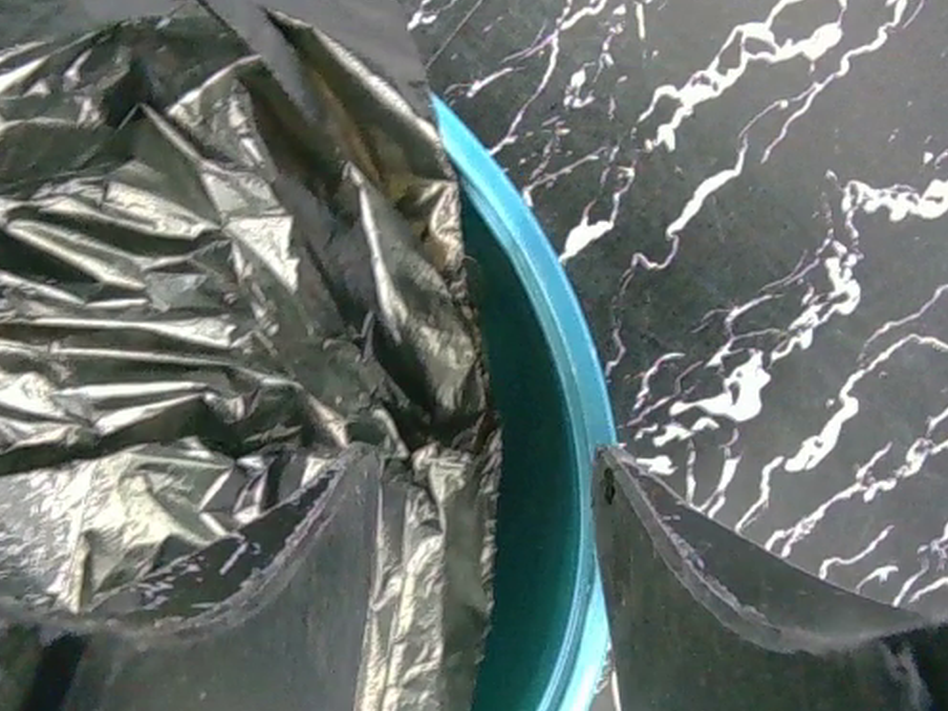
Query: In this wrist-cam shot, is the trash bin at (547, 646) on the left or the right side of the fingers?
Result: Right.
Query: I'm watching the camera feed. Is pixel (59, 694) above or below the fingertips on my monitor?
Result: Below.
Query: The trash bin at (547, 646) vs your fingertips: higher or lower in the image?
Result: Lower.
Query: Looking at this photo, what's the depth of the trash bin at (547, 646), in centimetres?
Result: Approx. 17.1 cm.
